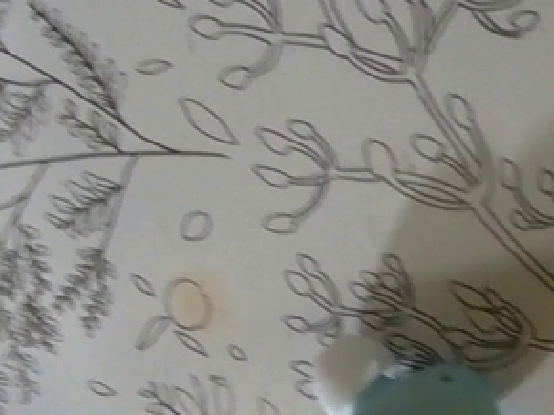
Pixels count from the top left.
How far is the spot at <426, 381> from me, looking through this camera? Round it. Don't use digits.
ten centimetres
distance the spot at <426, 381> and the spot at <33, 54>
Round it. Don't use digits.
nine centimetres
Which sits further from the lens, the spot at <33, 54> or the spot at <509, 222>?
the spot at <33, 54>
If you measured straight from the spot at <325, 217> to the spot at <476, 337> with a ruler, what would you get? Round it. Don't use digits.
three centimetres
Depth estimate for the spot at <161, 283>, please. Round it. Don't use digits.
thirteen centimetres
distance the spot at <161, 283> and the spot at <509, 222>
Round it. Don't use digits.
six centimetres
